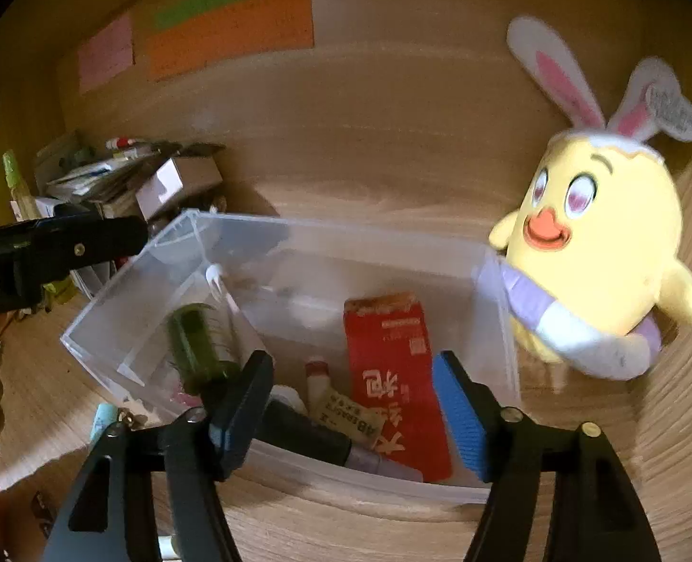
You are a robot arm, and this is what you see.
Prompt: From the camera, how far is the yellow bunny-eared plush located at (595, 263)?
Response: Approx. 122 millimetres

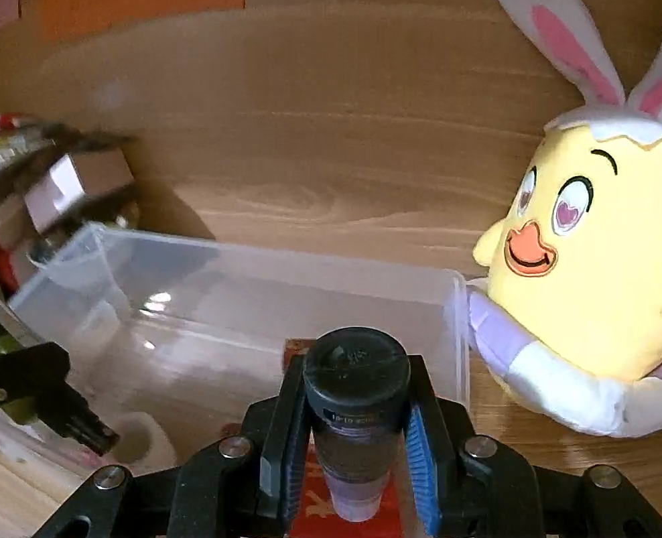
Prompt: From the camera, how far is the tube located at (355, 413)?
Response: Approx. 92 millimetres

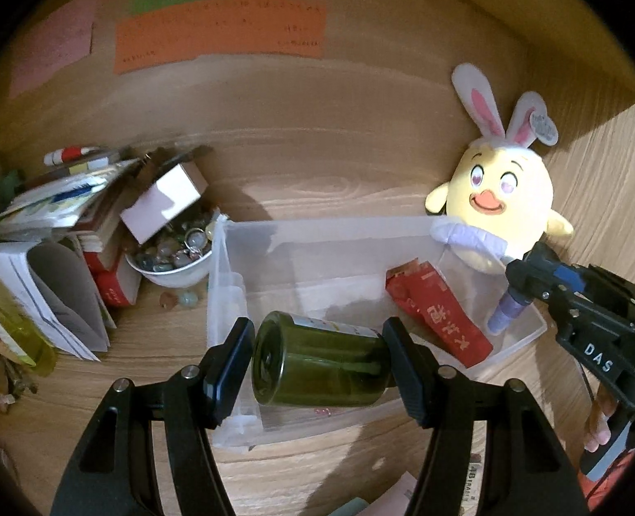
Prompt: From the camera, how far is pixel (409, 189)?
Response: Approx. 335 millimetres

